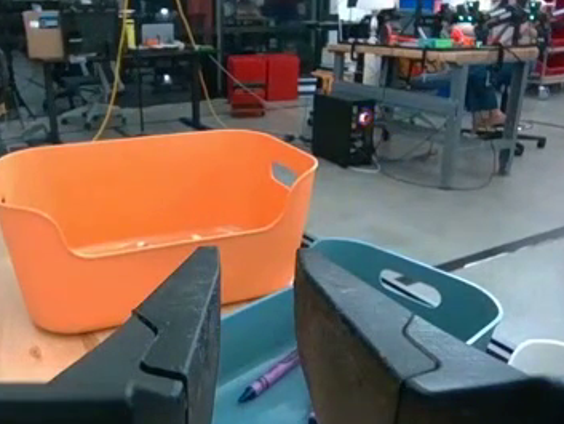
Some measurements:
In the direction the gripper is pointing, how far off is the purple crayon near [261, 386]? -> 16.6 centimeters
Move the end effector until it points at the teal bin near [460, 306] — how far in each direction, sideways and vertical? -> 14.1 centimeters to the right, 12.6 centimeters down
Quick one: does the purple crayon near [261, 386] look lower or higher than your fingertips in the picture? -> lower
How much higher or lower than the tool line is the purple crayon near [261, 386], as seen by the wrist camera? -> 17.5 centimeters down
